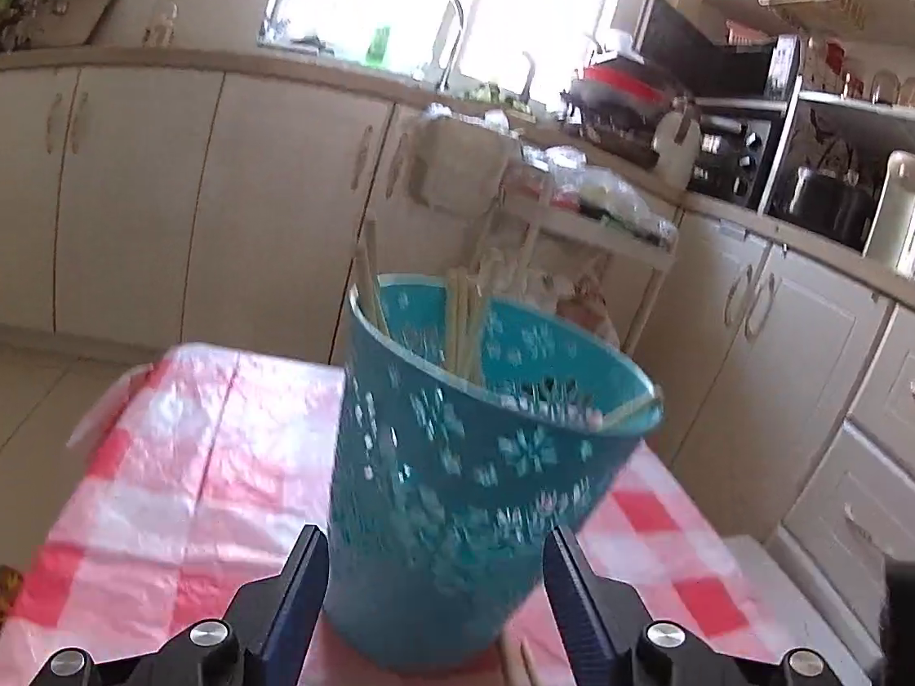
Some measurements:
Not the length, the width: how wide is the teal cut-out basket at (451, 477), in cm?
It's about 10.3 centimeters across.
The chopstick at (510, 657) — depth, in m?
Roughly 0.242 meters.
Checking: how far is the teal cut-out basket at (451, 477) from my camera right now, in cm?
It's 15.7 centimeters away.
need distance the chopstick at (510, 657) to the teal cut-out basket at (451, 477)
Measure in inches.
Straight line: 5.7 inches.
